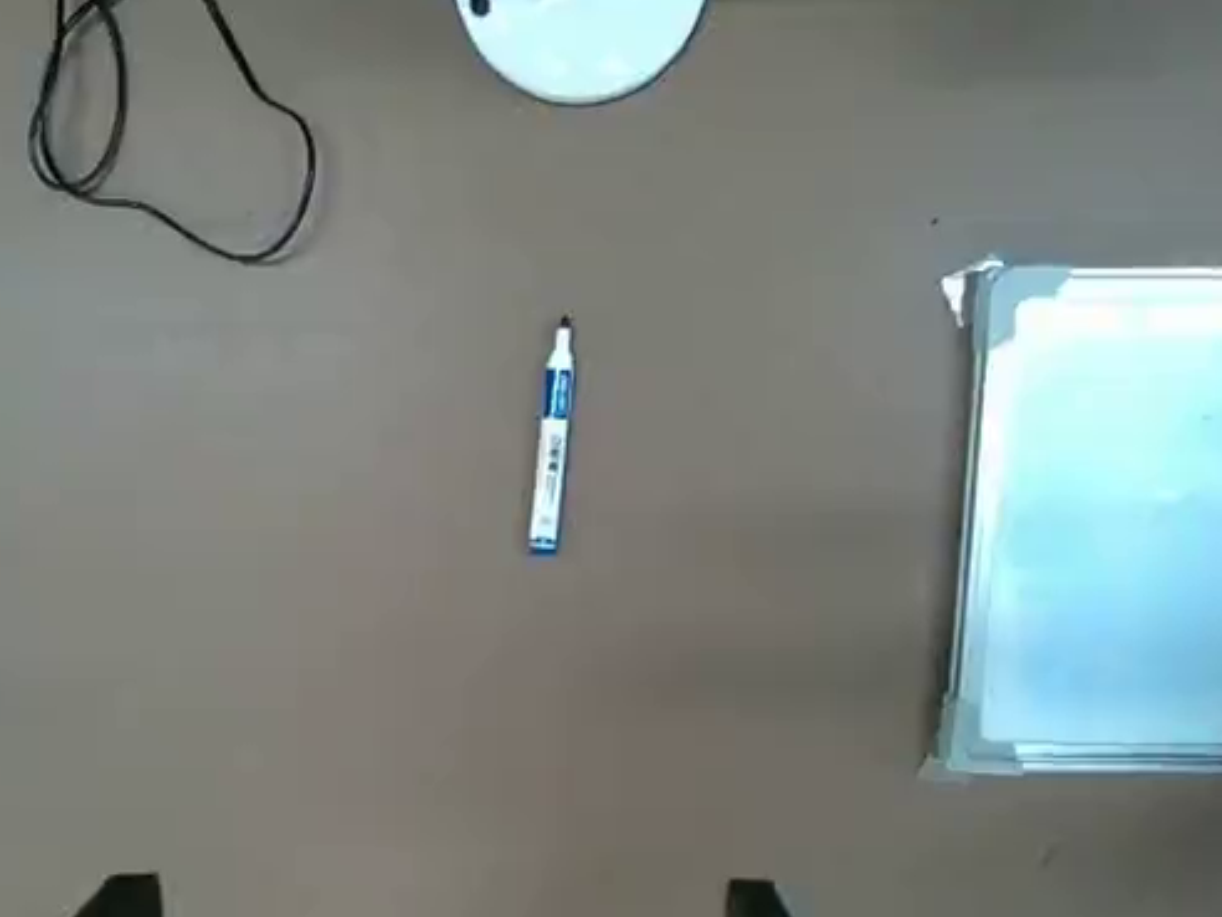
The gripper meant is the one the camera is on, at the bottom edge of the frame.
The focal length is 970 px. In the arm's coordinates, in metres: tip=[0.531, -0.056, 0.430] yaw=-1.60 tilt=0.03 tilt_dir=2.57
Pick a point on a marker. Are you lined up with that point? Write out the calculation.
Marker: pixel (560, 366)
Spot straight below the gripper: (510, 556)
Error right in the picture ≈ 0.030 m
Error up in the picture ≈ 0.111 m
Picture right, in the arm's axes = (cos(yaw), sin(yaw)) = (cos(-1.60), sin(-1.60)) = (-0.029, -1.000)
Picture up, in the arm's axes = (-sin(yaw), cos(yaw)) = (1.000, -0.029)
Move = error right · picture right + error up · picture up = 0.030 · (-0.029, -1.000) + 0.111 · (1.000, -0.029) = (0.110, -0.033) m
Goal = tip + move = (0.531, -0.056) + (0.110, -0.033) = (0.641, -0.089) m
Length of the move = √(0.110² + (-0.033)²) = 0.115 m
Lined up (within 0.02 m)? 0.115 ≥ 0.02, so no
